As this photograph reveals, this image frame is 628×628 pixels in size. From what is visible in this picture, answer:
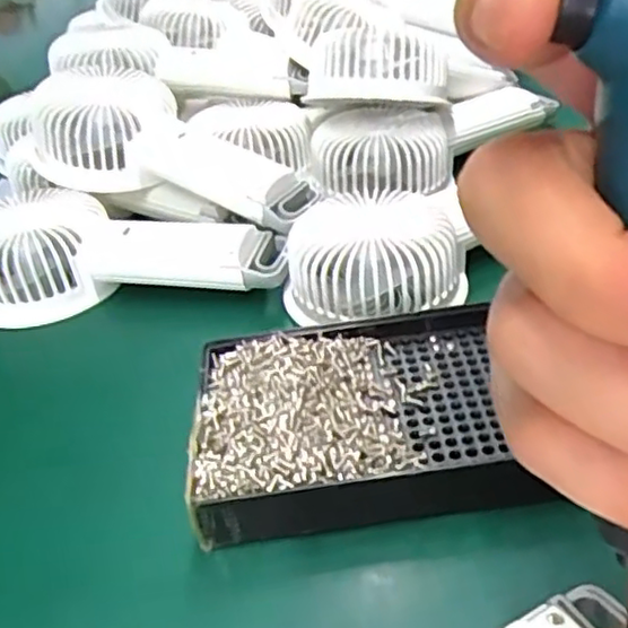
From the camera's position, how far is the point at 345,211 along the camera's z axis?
36.5 centimetres

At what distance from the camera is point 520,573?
0.781 ft

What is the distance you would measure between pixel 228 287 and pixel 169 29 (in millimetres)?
283

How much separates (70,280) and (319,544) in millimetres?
201

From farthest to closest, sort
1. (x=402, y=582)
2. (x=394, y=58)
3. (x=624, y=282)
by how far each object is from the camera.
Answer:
1. (x=394, y=58)
2. (x=402, y=582)
3. (x=624, y=282)

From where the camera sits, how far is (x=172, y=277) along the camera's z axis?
374 mm

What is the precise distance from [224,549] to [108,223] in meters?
0.196

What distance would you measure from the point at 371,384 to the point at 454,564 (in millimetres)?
80

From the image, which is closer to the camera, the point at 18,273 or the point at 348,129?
the point at 18,273

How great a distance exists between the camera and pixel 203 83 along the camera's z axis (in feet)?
1.570

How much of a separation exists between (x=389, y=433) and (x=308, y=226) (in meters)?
0.129

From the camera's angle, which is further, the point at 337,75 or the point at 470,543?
the point at 337,75

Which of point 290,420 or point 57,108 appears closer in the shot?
point 290,420

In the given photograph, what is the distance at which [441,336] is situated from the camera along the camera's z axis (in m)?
0.320

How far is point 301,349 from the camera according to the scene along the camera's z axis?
1.012 ft

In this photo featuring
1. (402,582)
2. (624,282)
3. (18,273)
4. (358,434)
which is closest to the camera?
(624,282)

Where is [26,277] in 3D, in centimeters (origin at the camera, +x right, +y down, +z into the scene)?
(-14.5, -1.8, 37.7)

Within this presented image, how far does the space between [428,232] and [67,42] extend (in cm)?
29.2

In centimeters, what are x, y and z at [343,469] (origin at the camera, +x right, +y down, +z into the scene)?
(1.0, 5.4, 25.9)

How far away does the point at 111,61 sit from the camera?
453mm

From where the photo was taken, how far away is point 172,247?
380mm

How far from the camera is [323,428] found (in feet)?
0.893

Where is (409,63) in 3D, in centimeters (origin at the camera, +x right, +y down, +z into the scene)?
(5.4, -14.0, 41.5)
